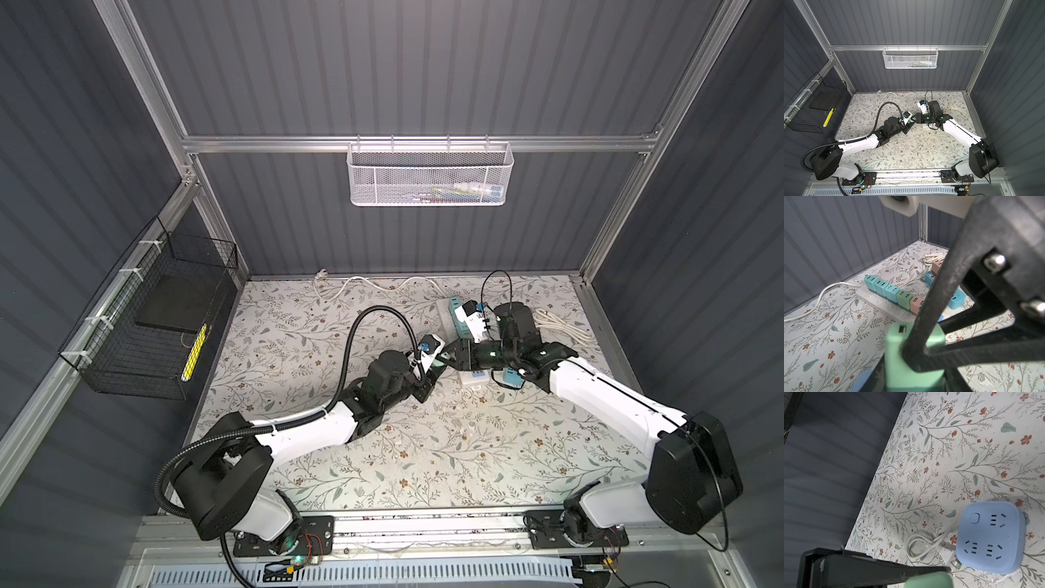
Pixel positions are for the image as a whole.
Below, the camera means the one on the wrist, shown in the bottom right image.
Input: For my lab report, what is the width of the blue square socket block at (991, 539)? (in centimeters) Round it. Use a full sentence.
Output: The blue square socket block at (991, 539) measures 10 centimeters across.
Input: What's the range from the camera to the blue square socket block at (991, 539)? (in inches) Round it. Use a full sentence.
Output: Relative to the camera, the blue square socket block at (991, 539) sits at a depth of 10 inches.
